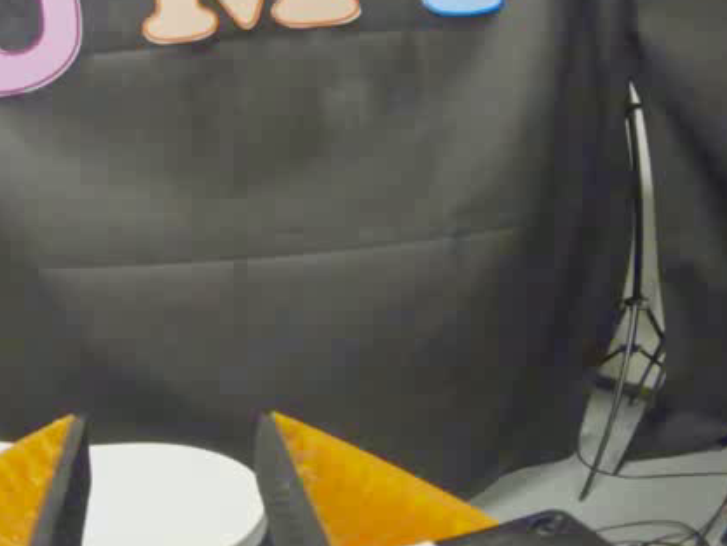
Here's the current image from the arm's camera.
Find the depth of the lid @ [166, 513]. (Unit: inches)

17.9

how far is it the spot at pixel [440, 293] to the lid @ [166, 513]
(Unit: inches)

20.0

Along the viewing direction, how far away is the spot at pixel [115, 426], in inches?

29.5

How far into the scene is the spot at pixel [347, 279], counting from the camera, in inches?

30.9

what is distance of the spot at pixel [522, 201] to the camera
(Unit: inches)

32.8

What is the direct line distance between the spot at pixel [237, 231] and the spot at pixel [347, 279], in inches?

6.7

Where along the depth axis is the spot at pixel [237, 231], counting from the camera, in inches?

29.3

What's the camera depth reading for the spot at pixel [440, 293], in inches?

32.3

